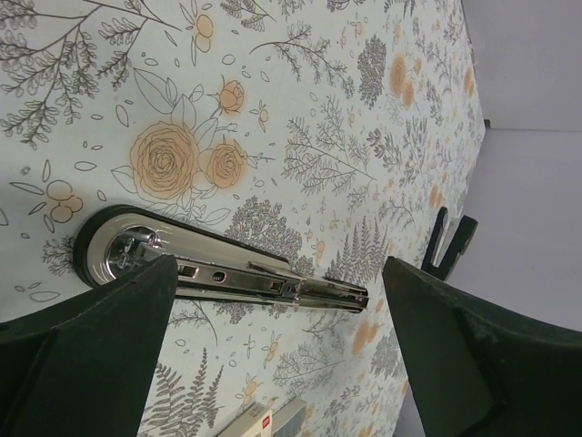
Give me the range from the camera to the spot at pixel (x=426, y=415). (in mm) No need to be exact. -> Approx. 107 millimetres.
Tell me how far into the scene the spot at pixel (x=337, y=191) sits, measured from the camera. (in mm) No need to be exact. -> Approx. 325 millimetres.
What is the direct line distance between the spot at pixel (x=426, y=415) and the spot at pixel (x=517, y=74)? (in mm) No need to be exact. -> Approx. 712 millimetres.
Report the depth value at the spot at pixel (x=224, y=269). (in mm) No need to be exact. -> Approx. 191 millimetres.
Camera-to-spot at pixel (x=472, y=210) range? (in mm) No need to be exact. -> Approx. 807 millimetres.
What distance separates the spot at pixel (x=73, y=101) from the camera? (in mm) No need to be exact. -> Approx. 141 millimetres.
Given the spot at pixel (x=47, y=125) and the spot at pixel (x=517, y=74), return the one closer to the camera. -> The spot at pixel (x=47, y=125).
